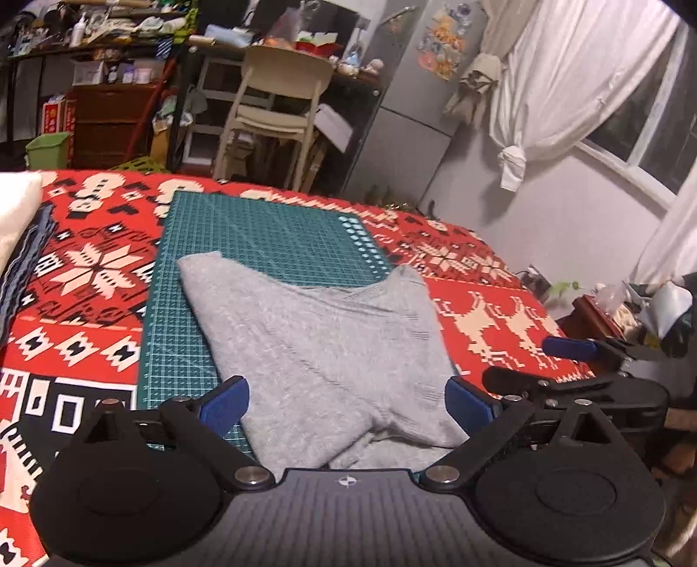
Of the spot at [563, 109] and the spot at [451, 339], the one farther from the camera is the spot at [563, 109].
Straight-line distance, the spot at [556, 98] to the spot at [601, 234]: 0.63 metres.
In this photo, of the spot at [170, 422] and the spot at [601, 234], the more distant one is the spot at [601, 234].
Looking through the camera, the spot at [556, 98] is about 0.98 metres away.
